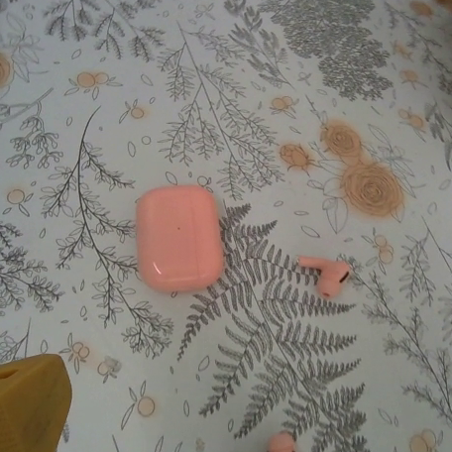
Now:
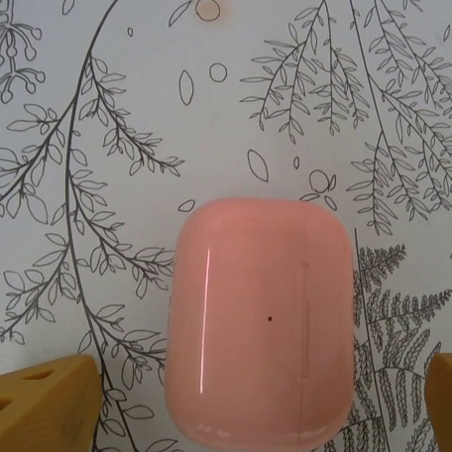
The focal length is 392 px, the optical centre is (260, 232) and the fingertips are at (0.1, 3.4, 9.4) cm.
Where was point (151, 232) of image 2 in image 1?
[123, 213]
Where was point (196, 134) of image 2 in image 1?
[139, 168]
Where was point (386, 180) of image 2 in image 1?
[236, 176]
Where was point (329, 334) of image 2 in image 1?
[207, 234]
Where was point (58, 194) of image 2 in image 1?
[77, 203]
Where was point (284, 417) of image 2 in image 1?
[191, 270]
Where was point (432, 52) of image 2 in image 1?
[253, 115]
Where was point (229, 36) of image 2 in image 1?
[149, 123]
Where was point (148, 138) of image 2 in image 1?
[116, 173]
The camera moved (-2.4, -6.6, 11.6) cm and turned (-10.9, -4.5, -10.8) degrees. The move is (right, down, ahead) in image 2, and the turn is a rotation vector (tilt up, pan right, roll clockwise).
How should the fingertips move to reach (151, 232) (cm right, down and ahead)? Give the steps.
Same point in image 1: (123, 213)
Lens distortion: small
Without the rotation = (123, 213) rotated by (10.9, 4.5, 10.8) degrees = (166, 115)
Disparity in y = 115 − 232 = -117 px
Pixels from centre = 115 − 232 = -117 px
Depth = (focal length × move down − pixels from centre × move ahead) ÷ disparity = (392 × (-6.6) − (-117) × 11.6) ÷ (-117) = (-2587.2 − (-1357.2)) ÷ (-117) = -1230 ÷ (-117) = 10.5 cm
Right of the camera = (x − centre x) × depth ÷ focal length = (151 − 260) × 10.5 ÷ 392 = -2.9 cm
Down from the camera = (y − centre y) × depth ÷ focal length = (232 − 232) × 10.5 ÷ 392 = 0.0 cm
From the fingertips = (right, down, depth) − fingertips = (-2.9, 0.0, 10.5) − (0.1, 3.4, 9.4) = (-3.0, -3.4, 1.1) cm
Between the fingers? no
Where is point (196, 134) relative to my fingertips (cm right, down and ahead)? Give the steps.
Same point in image 1: (139, 168)
Lens distortion: small
Without the rotation = (139, 168) rotated by (10.9, 4.5, 10.8) degrees = (188, 71)
Disparity in y = 71 − 134 = -63 px
Pixels from centre = 71 − 232 = -161 px
Depth = (focal length × move down − pixels from centre × move ahead) ÷ disparity = (392 × (-6.6) − (-161) × 11.6) ÷ (-63) = (-2587.2 − (-1867.6)) ÷ (-63) = -719.6 ÷ (-63) = 11.4 cm
Right of the camera = (x − centre x) × depth ÷ focal length = (196 − 260) × 11.4 ÷ 392 = -1.9 cm
Down from the camera = (y − centre y) × depth ÷ focal length = (134 − 232) × 11.4 ÷ 392 = -2.9 cm
From the fingertips = (right, down, depth) − fingertips = (-1.9, -2.9, 11.4) − (0.1, 3.4, 9.4) = (-2.0, -6.3, 2.0) cm
Between the fingers? no
